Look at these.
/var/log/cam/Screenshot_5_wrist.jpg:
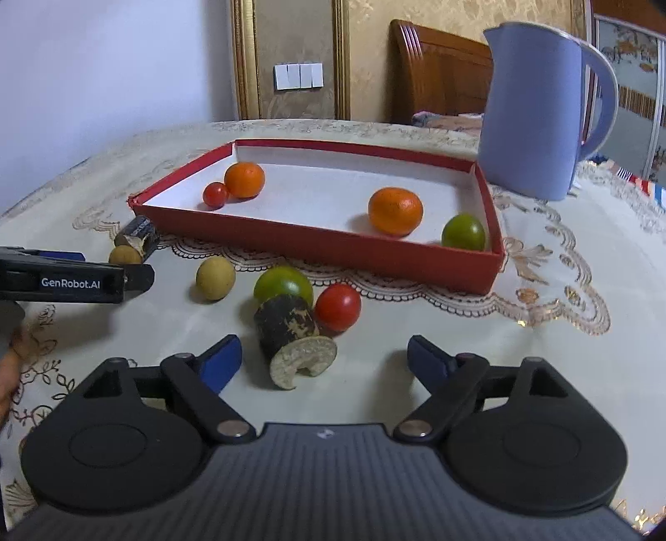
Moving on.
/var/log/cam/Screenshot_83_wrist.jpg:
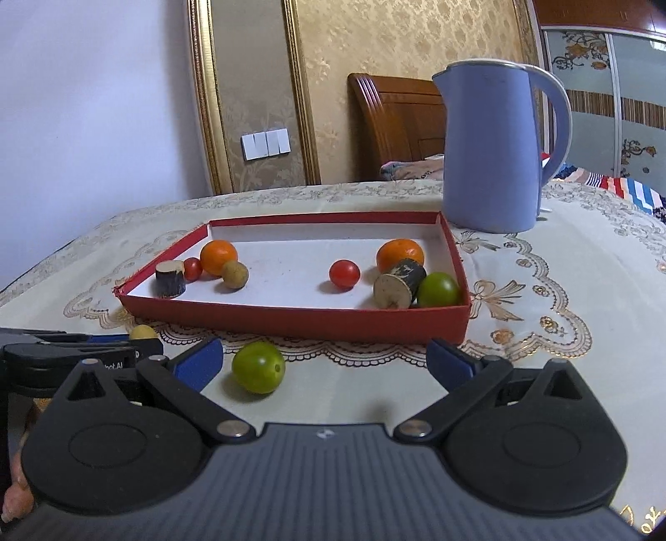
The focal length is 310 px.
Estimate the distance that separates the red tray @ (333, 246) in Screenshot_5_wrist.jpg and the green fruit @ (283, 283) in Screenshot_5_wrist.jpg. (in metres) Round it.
Roughly 0.05 metres.
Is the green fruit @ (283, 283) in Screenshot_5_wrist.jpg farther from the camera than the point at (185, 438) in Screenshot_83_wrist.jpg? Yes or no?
Yes.
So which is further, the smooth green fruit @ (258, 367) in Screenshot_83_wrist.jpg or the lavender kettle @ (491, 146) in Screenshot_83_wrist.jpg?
The lavender kettle.
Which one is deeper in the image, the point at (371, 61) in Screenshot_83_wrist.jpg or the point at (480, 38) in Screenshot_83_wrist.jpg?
The point at (480, 38) in Screenshot_83_wrist.jpg.
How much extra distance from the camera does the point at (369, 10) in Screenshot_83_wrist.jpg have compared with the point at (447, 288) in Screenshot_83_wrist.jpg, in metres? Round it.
Roughly 0.87 metres.
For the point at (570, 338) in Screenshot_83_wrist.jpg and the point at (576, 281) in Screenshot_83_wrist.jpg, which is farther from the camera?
The point at (576, 281) in Screenshot_83_wrist.jpg.
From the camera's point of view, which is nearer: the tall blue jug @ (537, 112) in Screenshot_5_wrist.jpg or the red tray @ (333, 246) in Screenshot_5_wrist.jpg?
The red tray.
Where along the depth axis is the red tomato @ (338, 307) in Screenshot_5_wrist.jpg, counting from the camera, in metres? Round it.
Roughly 0.17 metres.
